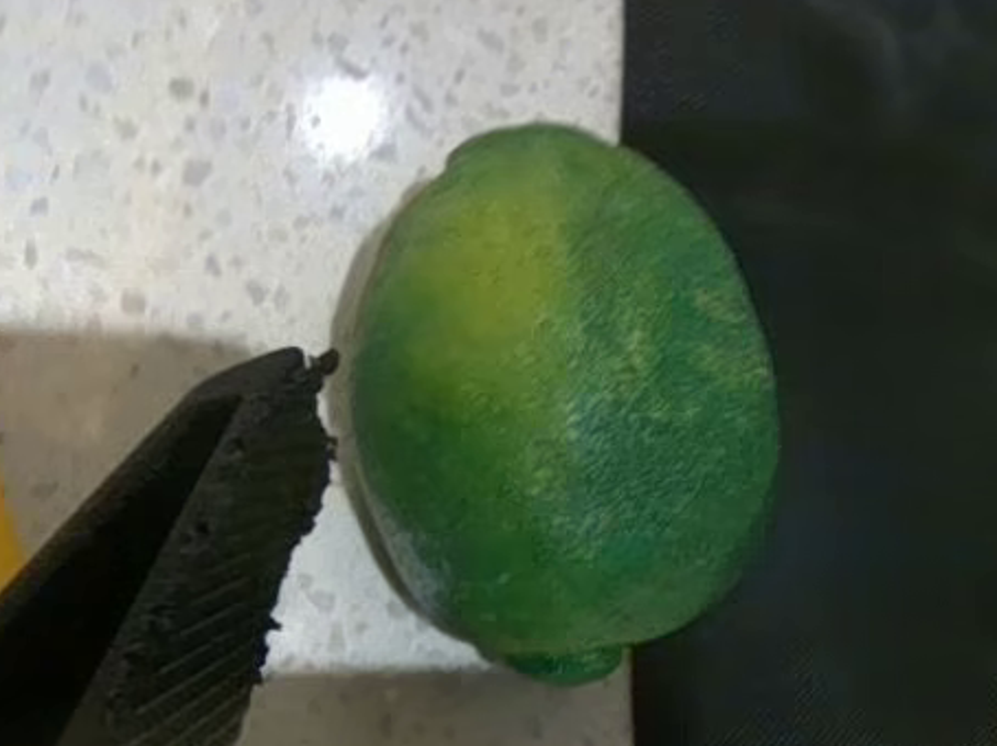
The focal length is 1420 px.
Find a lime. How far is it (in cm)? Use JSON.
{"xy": [563, 396], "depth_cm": 20.3}
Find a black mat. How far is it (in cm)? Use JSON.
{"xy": [978, 349], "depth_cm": 34.0}
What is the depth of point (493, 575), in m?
0.21
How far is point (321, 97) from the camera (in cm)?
25.2
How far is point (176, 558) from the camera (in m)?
0.10
